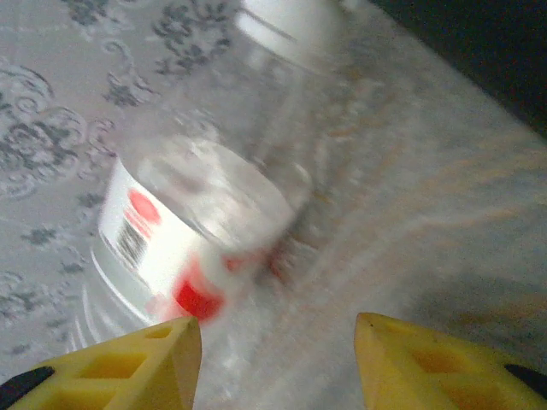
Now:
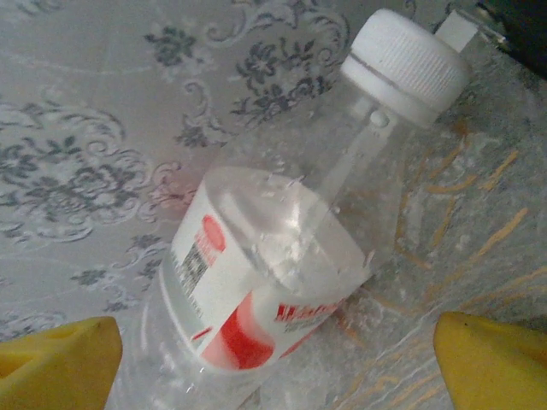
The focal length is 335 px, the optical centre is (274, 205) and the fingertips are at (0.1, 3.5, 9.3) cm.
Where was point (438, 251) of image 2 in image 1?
[339, 187]
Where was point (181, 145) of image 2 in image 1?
[111, 104]
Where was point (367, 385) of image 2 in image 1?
[290, 316]
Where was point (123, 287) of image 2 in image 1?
[76, 248]
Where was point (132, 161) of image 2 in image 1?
[64, 118]
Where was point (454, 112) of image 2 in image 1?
[349, 62]
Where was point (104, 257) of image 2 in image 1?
[51, 216]
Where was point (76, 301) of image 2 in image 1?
[29, 261]
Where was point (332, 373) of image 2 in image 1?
[264, 311]
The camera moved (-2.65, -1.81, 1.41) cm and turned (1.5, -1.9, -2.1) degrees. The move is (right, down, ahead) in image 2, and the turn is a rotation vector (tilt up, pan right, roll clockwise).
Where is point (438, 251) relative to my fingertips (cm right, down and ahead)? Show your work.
Same point in image 1: (339, 187)
Lens distortion: small
Without the rotation = (339, 187) rotated by (-1.5, 1.9, 2.1) degrees = (351, 198)
Parallax in x = 351 - 438 = -87 px
Pixels from centre = 351 - 274 = 77 px
Depth = (focal length * move right - pixels from centre * move ahead) / parallax = (335 * (-2.65) - 77 * 1.41) / (-87) = (-887.75 - 108.57) / (-87) = -996.32 / (-87) = 11.5 cm
Right of the camera = (x - centre x) * depth / focal length = (438 - 274) * 11.5 / 335 = 5.6 cm
Down from the camera = (y - centre y) * depth / focal length = (251 - 205) * 11.5 / 335 = 1.6 cm
From the fingertips = (right, down, depth) - fingertips = (5.6, 1.6, 11.5) - (0.1, 3.5, 9.3) = (5.5, -1.9, 2.2) cm
Is that point where the fingertips would close? no
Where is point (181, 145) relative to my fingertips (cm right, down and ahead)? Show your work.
Same point in image 1: (111, 104)
Lens distortion: small
Without the rotation = (111, 104) rotated by (-1.5, 1.9, 2.1) degrees = (129, 109)
Parallax in x = 129 - 181 = -52 px
Pixels from centre = 129 - 274 = -145 px
Depth = (focal length * move right - pixels from centre * move ahead) / parallax = (335 * (-2.65) - (-145) * 1.41) / (-52) = (-887.75 - (-204.45)) / (-52) = -683.3 / (-52) = 13.1 cm
Right of the camera = (x - centre x) * depth / focal length = (181 - 274) * 13.1 / 335 = -3.6 cm
Down from the camera = (y - centre y) * depth / focal length = (145 - 205) * 13.1 / 335 = -2.3 cm
From the fingertips = (right, down, depth) - fingertips = (-3.6, -2.3, 13.1) - (0.1, 3.5, 9.3) = (-3.7, -5.8, 3.8) cm
Is that point where the fingertips would close? no
